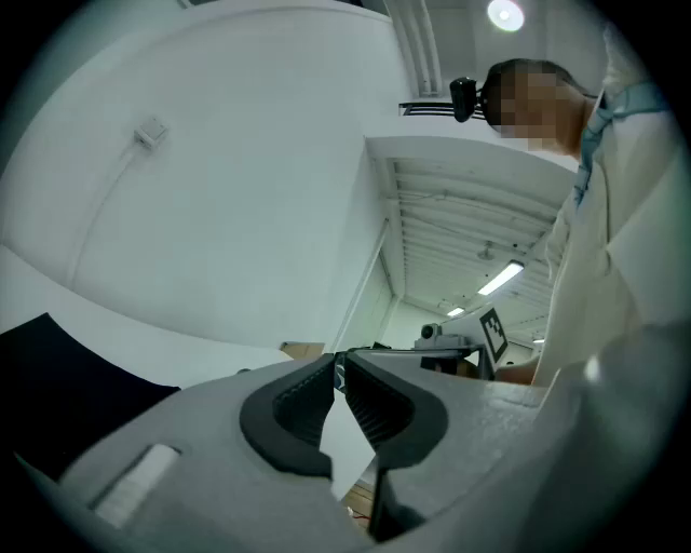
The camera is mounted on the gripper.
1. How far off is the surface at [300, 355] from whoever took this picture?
~118.2 centimetres
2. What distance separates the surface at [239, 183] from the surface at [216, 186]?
~9.2 centimetres
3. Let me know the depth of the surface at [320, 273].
~117.8 centimetres
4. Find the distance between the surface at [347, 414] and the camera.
~42.4 centimetres
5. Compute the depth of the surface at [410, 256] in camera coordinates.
~290.8 centimetres
